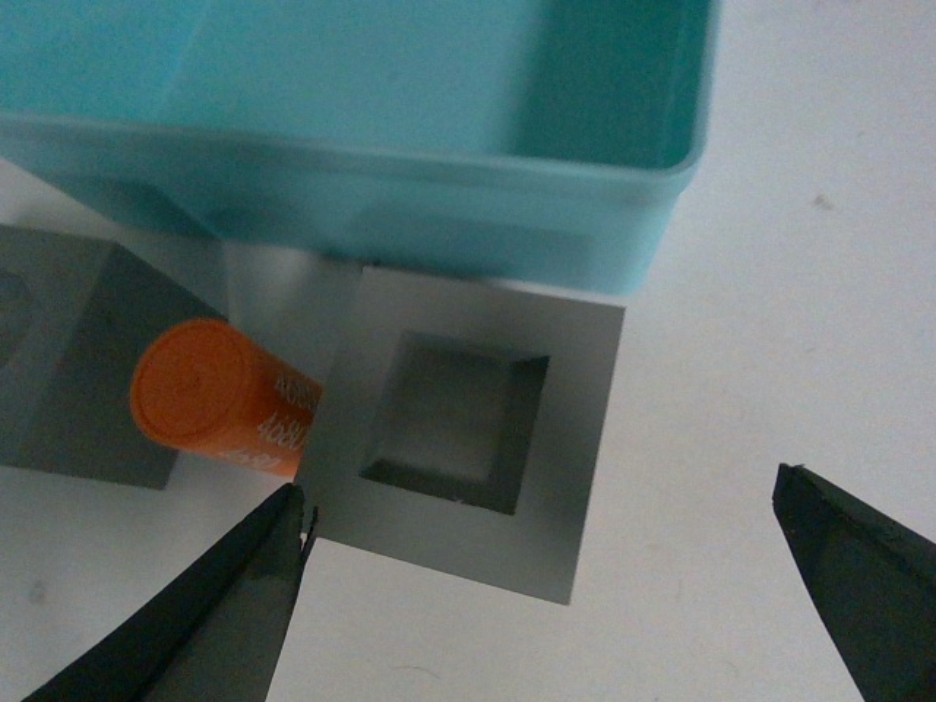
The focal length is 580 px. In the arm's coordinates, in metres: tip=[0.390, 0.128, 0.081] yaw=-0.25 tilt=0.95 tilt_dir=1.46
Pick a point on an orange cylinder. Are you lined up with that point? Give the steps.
Orange cylinder: pixel (212, 395)
Going straight down, the gripper lands at: (538, 536)
Error right in the picture ≈ -0.108 m
Error up in the picture ≈ 0.046 m
Picture right, in the arm's axes = (cos(yaw), sin(yaw)) = (cos(-0.25), sin(-0.25)) = (0.969, -0.247)
Picture up, in the arm's axes = (-sin(yaw), cos(yaw)) = (0.247, 0.969)
Move = error right × picture right + error up × picture up = -0.108 × (0.969, -0.247) + 0.046 × (0.247, 0.969) = (-0.093, 0.071) m
New position = tip + move = (0.390, 0.128) + (-0.093, 0.071) = (0.297, 0.199) m
Distance to move = √((-0.093)² + 0.071²) = 0.117 m
Lined up (within 0.02 m)? 0.117 ≥ 0.02, so no
